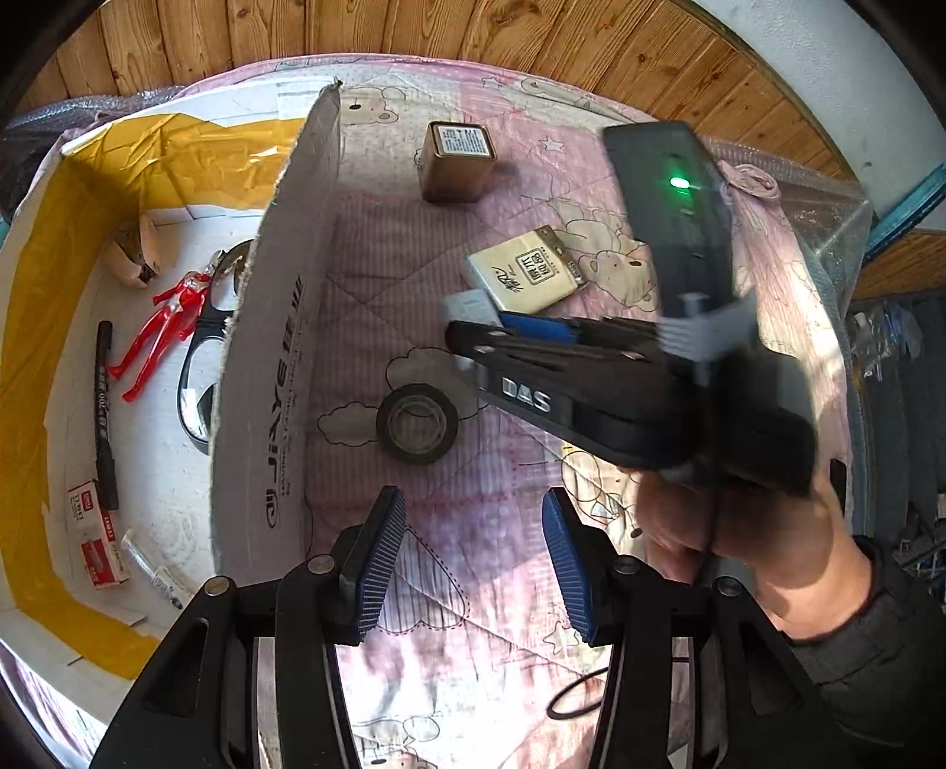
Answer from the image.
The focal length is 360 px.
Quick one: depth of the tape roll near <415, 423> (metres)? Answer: The distance between the lens and the tape roll near <415, 423> is 0.214 m.
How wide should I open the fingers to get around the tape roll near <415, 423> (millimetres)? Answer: The real width of the tape roll near <415, 423> is roughly 49 mm.
